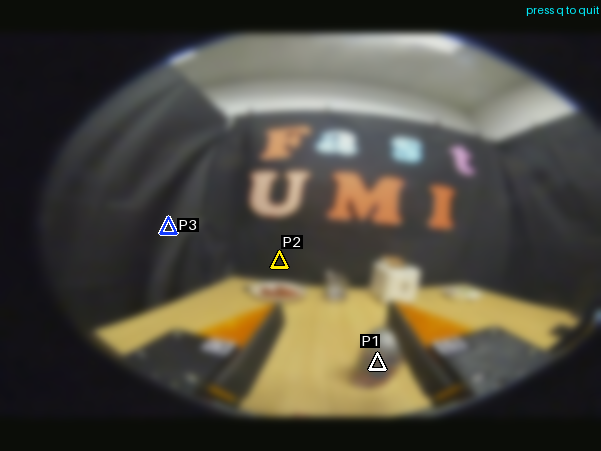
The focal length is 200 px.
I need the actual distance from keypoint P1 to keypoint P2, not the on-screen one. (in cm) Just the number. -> 67.9
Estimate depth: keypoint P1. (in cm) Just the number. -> 17.2
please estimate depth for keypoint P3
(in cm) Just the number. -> 71.3
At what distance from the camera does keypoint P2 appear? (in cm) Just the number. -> 83.0
